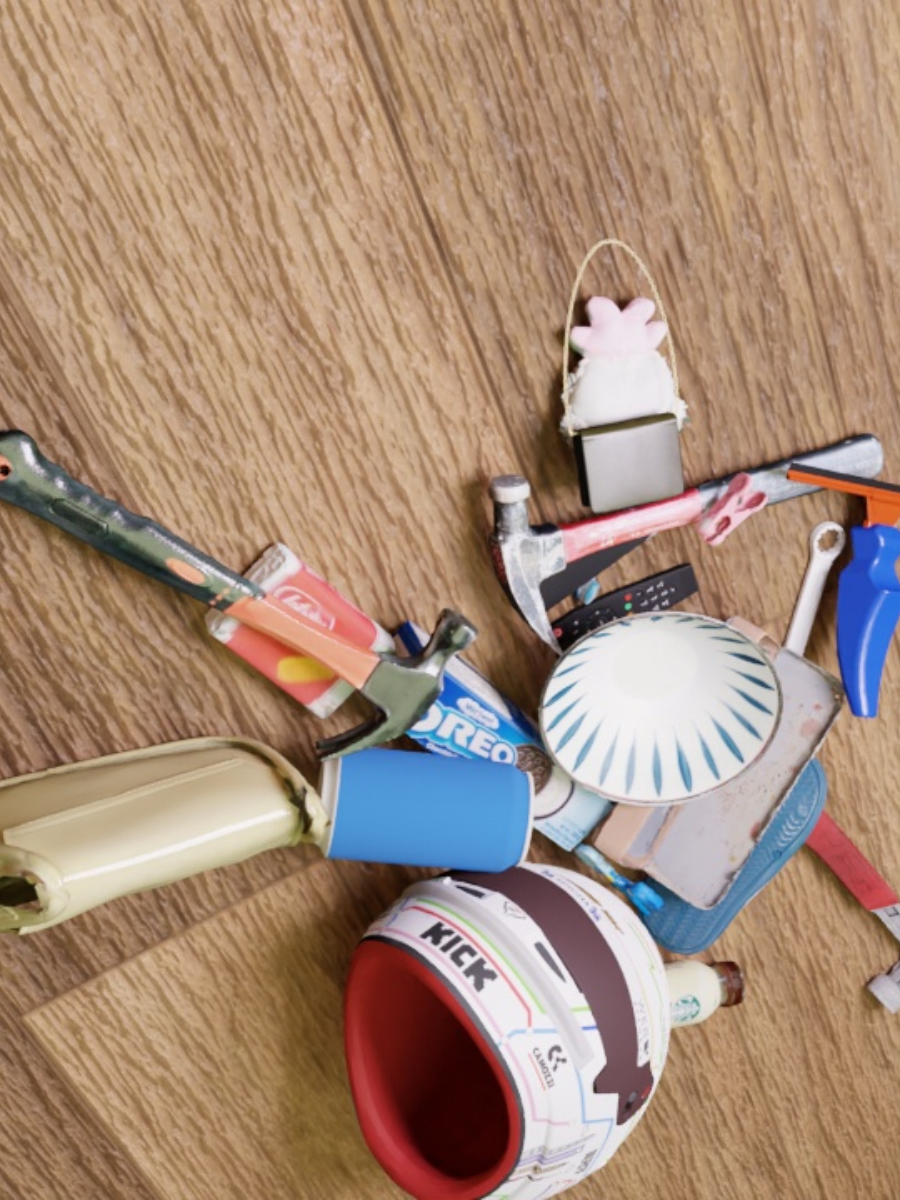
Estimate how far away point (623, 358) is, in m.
1.05
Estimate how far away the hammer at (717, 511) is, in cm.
114.1
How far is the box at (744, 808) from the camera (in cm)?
120.5
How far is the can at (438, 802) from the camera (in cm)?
108.1
